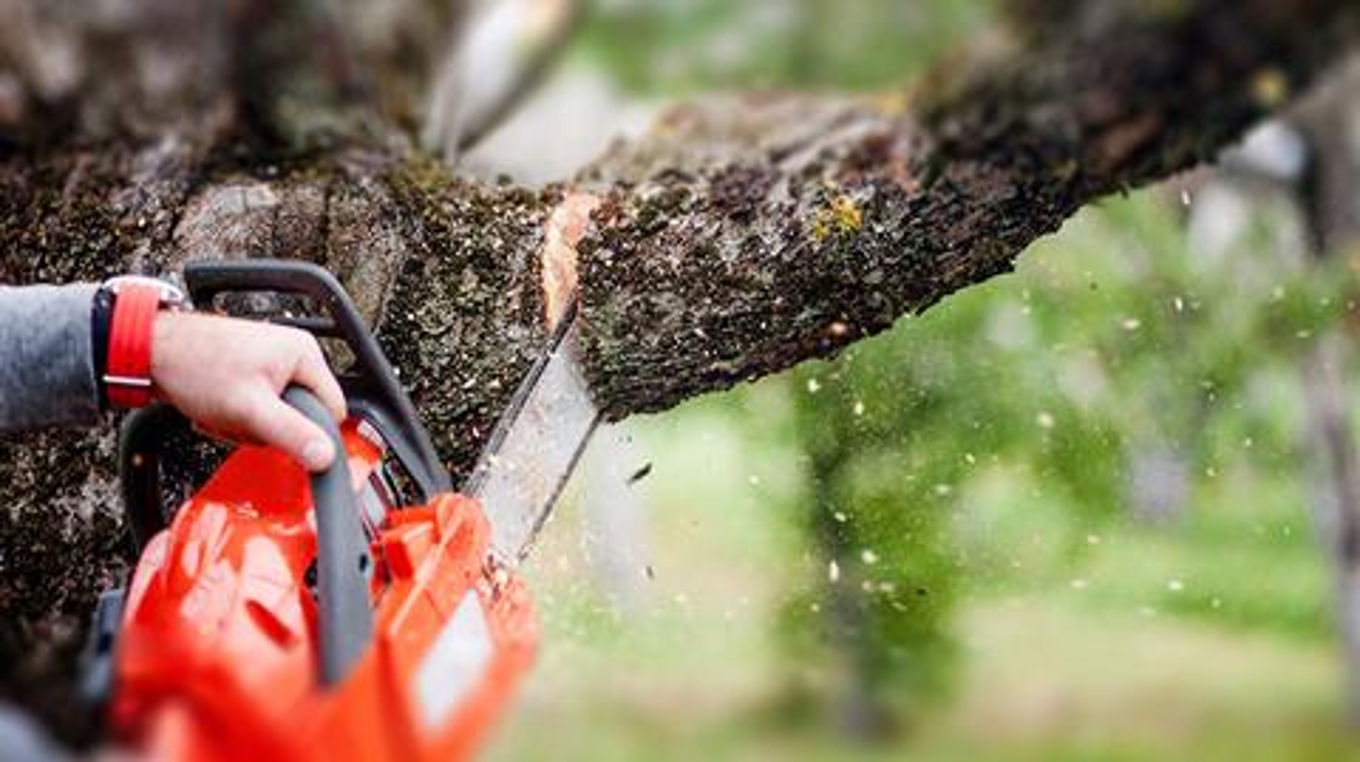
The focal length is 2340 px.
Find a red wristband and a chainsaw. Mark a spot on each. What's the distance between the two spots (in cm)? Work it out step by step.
Red wristband: at (131, 344), depth ≈ 126.2 cm
Chainsaw: at (335, 562), depth ≈ 115.9 cm
Gap across the image ≈ 16.7 cm
Depth gap = 126.2 - 115.9 = 10.3 cm
Distance = √(gap across the image² + depth gap²) = √(16.7² + 10.3²) = 19.6 cm
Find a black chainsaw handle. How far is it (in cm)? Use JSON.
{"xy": [338, 553], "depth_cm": 116.2}
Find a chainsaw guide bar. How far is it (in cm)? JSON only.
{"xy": [536, 446], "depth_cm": 156.4}
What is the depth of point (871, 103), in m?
1.22
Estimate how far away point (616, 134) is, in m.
1.31
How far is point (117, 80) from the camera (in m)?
1.18
